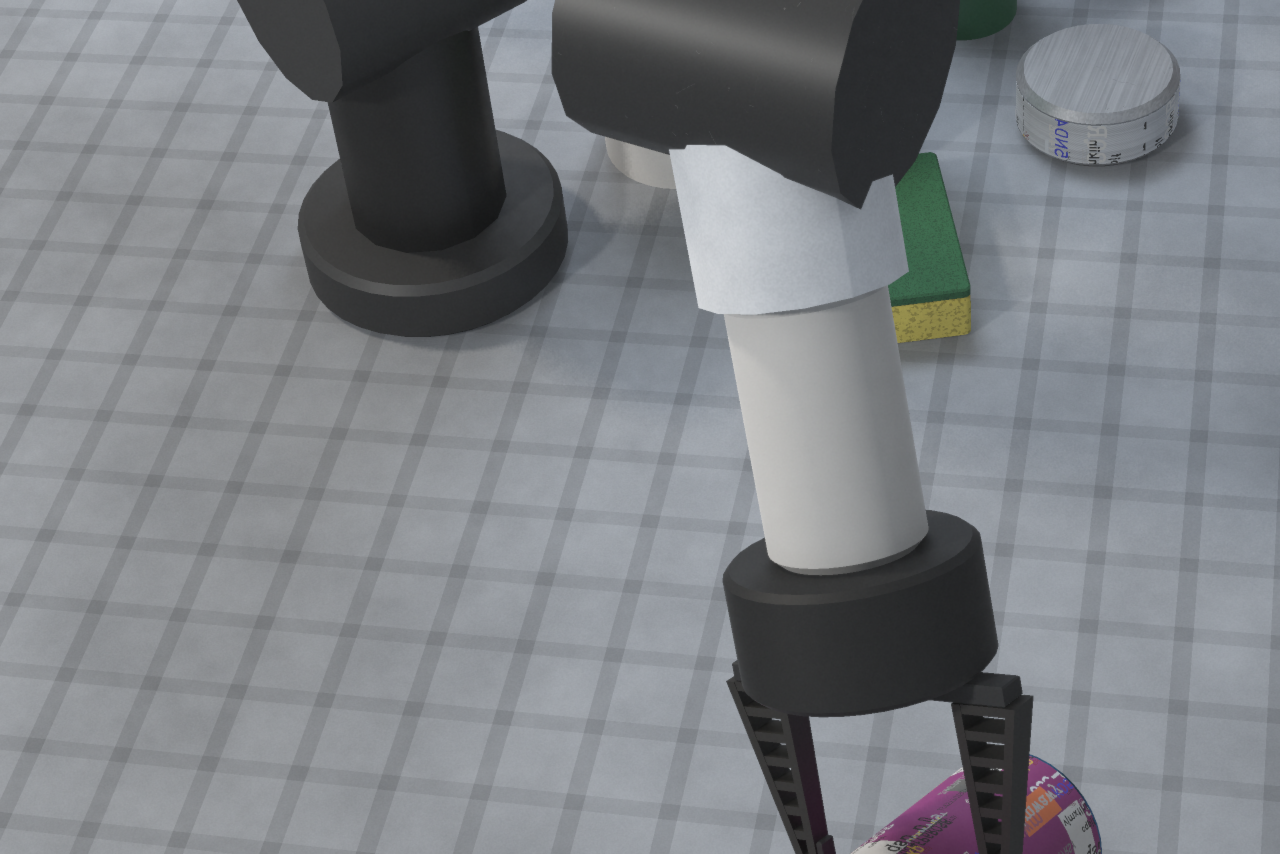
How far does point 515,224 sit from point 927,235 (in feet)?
0.68

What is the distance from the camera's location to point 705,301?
713mm

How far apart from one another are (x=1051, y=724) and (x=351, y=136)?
446mm

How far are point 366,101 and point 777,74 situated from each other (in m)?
0.64

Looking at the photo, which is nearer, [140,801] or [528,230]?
[140,801]

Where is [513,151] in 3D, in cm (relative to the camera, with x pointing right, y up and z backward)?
(-6.6, 14.4, -138.6)

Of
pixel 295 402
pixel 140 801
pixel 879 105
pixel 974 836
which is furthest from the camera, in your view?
pixel 295 402

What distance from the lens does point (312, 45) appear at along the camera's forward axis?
122.8 cm

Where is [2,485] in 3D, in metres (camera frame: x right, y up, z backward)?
(-0.310, -0.028, -1.294)

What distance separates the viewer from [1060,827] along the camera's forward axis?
2.578 ft

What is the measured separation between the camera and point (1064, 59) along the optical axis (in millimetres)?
1397

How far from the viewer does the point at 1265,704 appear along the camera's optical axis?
1125 millimetres

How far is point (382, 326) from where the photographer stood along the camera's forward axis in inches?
52.65

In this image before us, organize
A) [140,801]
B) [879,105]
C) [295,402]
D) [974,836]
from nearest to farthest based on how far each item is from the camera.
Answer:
[879,105]
[974,836]
[140,801]
[295,402]

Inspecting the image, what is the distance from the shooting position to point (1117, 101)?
136.8cm

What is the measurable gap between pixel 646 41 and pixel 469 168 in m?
0.64

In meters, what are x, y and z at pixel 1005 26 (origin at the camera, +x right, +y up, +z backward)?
(0.203, 0.223, -1.480)

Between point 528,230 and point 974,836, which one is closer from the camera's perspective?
point 974,836

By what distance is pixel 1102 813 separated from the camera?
1093 millimetres

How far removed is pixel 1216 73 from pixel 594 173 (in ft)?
1.11

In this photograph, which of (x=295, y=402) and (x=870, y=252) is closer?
(x=870, y=252)

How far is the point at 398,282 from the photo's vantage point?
1.32 metres

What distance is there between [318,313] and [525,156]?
0.443 feet
